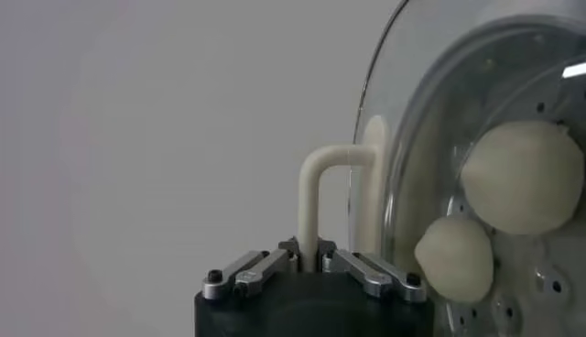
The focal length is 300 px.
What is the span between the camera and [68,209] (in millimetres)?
513

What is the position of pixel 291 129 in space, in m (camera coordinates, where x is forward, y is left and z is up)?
(0.511, 0.005, 0.068)

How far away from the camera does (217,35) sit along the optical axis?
1.656ft

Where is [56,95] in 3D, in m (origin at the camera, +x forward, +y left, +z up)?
(0.507, 0.405, 0.126)

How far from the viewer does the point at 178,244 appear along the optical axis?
52.9 cm

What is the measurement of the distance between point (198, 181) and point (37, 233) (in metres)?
0.295

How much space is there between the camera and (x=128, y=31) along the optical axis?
495mm

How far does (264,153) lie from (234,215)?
0.121 meters

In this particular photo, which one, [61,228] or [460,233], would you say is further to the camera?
[61,228]

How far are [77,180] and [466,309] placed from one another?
59.1 centimetres

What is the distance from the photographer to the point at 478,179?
0.667ft

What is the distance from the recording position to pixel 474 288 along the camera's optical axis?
0.800ft

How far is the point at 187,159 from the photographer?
0.516 metres

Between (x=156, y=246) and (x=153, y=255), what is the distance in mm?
15

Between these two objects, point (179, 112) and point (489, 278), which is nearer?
point (489, 278)

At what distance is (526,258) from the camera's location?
223 millimetres

